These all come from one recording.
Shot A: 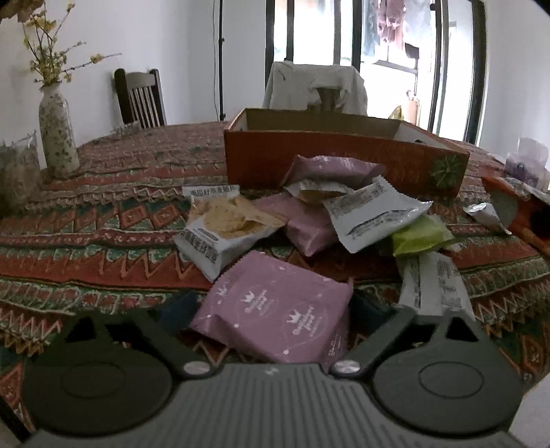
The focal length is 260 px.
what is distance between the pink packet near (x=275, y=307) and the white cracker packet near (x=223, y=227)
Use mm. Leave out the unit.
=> 94
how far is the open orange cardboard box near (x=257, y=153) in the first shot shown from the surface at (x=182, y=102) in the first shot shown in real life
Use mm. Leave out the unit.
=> 1629
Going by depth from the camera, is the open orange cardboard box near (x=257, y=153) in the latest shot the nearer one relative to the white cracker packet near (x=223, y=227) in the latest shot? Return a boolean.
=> False
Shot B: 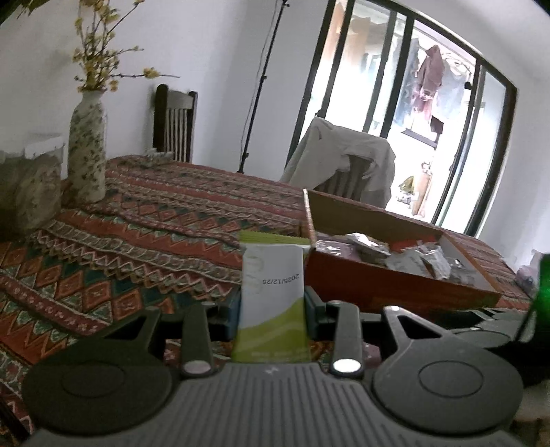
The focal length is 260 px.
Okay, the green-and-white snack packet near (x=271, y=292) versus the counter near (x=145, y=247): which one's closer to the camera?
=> green-and-white snack packet
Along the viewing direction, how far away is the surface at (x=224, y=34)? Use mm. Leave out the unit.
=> 1193
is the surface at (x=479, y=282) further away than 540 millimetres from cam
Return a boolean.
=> False
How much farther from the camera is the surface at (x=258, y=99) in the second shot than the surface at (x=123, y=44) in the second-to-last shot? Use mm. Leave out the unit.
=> 932
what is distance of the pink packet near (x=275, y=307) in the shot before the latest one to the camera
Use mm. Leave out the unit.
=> 123
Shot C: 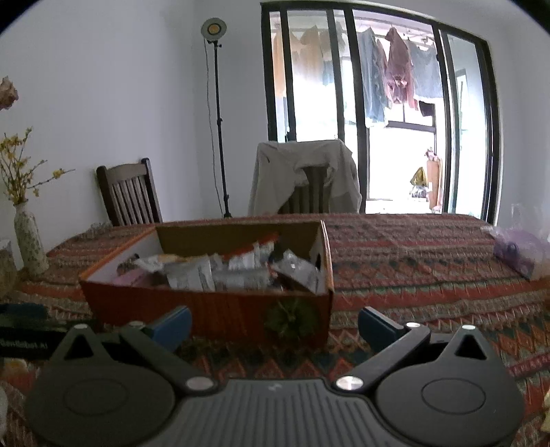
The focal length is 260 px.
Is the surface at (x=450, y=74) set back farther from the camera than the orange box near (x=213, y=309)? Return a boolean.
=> True
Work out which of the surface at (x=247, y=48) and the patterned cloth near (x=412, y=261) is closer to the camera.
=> patterned cloth near (x=412, y=261)
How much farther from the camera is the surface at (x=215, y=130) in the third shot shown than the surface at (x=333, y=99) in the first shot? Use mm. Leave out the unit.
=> 607
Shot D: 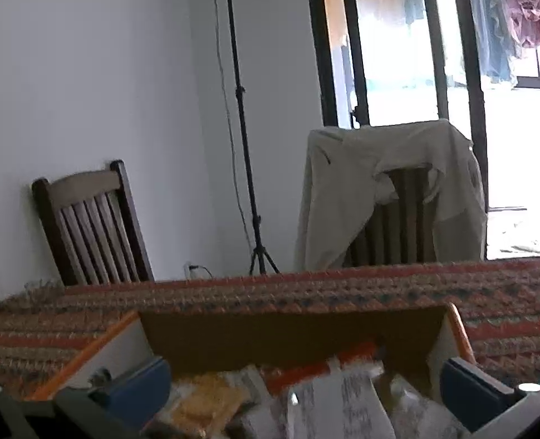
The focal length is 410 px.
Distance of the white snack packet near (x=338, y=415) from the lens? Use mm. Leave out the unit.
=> 219
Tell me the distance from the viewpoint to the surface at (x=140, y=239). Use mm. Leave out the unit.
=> 1255
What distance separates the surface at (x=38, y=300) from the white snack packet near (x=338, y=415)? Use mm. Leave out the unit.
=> 700
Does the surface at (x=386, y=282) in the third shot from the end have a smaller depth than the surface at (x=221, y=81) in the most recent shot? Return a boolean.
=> True
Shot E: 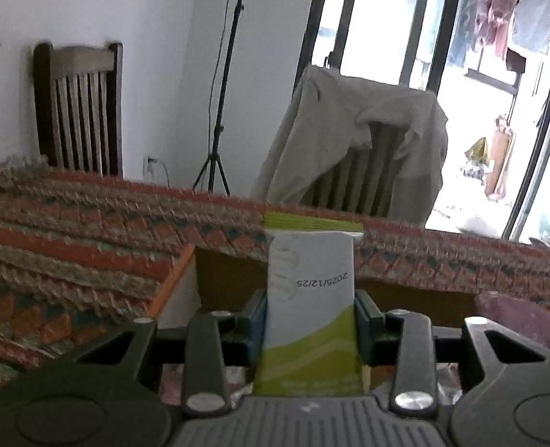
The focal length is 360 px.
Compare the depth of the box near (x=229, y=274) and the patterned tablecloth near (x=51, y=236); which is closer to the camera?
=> box
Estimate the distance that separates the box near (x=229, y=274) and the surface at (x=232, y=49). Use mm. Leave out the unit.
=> 1591
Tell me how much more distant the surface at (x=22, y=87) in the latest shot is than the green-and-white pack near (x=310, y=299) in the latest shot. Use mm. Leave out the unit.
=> 448
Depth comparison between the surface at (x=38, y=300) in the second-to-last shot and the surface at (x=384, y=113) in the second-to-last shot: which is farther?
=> surface at (x=384, y=113) in the second-to-last shot
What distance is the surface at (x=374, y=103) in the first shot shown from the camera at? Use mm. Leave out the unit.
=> 3311
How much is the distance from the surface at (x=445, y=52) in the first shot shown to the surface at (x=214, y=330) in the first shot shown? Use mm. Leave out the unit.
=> 2907
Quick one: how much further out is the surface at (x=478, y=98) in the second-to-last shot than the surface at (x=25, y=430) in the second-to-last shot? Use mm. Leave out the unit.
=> 1744
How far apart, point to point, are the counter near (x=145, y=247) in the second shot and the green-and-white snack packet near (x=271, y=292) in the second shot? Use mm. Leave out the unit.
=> 242
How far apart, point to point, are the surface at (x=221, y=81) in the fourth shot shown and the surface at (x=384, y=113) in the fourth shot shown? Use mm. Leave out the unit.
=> 815
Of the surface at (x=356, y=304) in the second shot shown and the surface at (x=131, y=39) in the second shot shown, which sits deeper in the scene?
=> surface at (x=131, y=39) in the second shot shown
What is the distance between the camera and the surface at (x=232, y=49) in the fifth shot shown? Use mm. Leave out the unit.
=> 1611
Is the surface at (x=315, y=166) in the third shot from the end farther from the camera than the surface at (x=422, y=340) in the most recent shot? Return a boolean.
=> True
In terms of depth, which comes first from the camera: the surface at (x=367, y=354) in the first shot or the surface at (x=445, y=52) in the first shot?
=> surface at (x=367, y=354) in the first shot
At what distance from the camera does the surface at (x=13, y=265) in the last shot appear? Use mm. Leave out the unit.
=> 320
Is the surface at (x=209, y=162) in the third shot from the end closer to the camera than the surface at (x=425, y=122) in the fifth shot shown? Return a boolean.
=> False
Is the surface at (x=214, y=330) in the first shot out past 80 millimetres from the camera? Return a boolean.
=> True
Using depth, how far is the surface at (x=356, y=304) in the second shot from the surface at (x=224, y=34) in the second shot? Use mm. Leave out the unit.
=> 1601
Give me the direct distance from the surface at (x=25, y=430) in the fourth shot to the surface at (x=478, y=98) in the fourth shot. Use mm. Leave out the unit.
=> 2146
